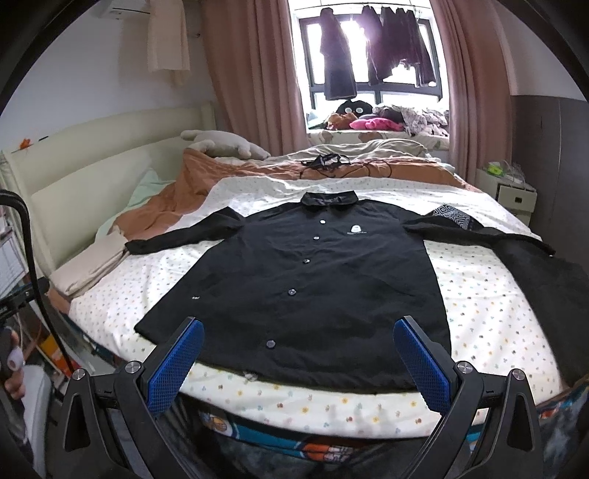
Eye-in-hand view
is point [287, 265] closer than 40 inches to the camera yes
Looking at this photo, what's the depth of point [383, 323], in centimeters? roughly 28.5 centimeters
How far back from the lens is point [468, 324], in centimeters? roughly 26.0 centimeters
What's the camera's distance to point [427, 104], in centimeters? roughly 184.4 centimeters
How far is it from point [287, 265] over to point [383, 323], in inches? roughly 9.0 inches
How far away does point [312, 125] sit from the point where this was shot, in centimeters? roughly 201.4 centimeters
